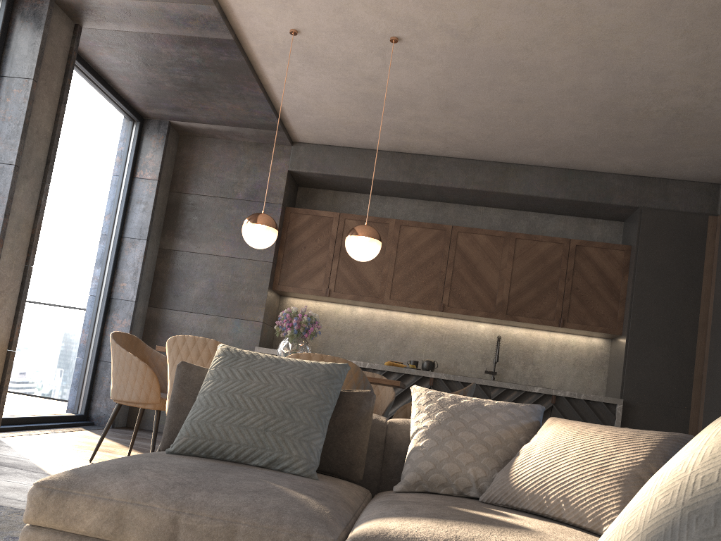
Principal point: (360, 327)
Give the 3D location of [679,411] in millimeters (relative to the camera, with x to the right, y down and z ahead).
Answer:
(2839, 742, 5528)

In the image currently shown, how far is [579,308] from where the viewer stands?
5888mm

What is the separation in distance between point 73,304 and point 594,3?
459 cm

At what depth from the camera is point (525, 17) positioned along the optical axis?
12.4 feet

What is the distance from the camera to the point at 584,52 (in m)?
4.04

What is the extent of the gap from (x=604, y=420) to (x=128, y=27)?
16.3 ft

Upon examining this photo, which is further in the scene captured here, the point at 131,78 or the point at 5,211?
the point at 131,78

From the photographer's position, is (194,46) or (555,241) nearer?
(194,46)

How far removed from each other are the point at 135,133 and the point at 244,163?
1.07 m

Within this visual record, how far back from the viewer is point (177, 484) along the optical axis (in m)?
1.66

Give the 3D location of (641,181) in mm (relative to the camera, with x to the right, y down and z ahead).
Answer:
(2628, -1368, 5825)

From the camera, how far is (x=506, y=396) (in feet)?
18.6

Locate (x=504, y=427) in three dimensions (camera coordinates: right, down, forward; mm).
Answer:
(508, 352, 2194)

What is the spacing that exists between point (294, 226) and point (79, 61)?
2.34 meters

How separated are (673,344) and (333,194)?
364 cm

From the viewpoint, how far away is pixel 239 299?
20.1 ft

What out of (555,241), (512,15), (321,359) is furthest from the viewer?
(555,241)

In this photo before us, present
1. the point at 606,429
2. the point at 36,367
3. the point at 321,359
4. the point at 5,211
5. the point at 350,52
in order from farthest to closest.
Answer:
the point at 36,367
the point at 350,52
the point at 5,211
the point at 321,359
the point at 606,429

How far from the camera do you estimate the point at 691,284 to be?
564 centimetres

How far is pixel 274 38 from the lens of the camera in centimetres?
441

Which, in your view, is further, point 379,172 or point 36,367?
point 379,172

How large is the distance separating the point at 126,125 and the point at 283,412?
478 centimetres

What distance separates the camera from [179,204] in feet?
20.7
